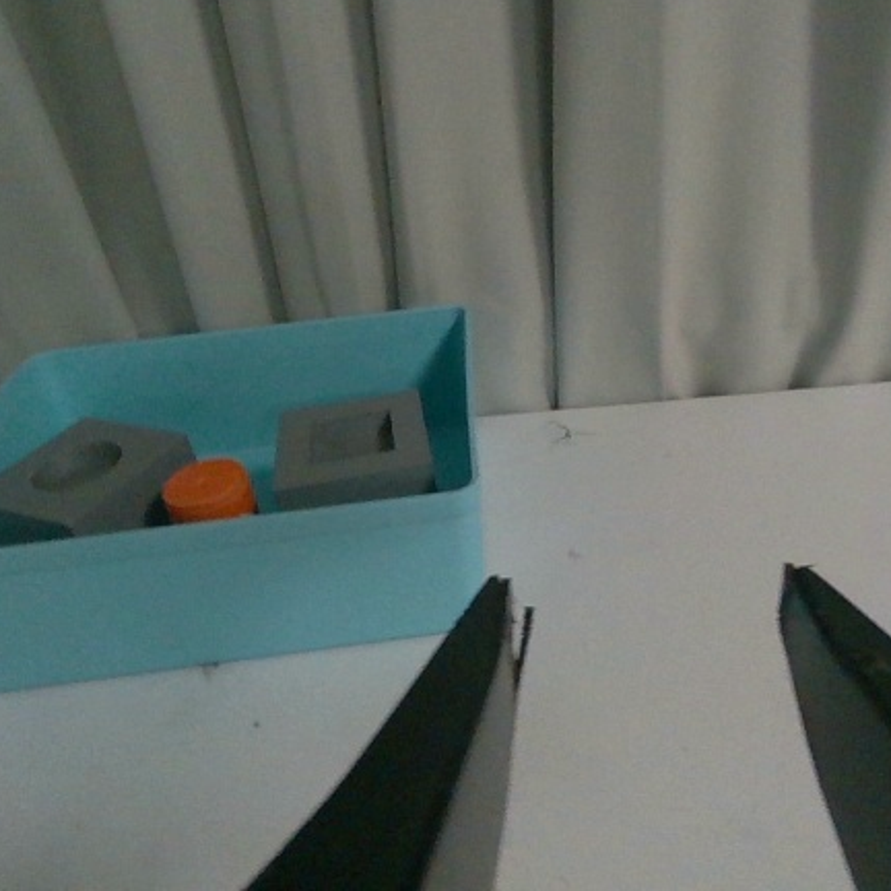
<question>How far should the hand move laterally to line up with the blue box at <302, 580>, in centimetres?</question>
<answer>13.9 centimeters to the left.</answer>
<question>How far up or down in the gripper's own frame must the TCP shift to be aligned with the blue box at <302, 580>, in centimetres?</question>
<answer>22.7 centimeters down.</answer>
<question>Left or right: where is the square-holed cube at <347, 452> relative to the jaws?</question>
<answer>Left.</answer>
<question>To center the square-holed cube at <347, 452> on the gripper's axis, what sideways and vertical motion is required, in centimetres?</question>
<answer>12.8 centimeters to the left; 19.9 centimeters down.</answer>
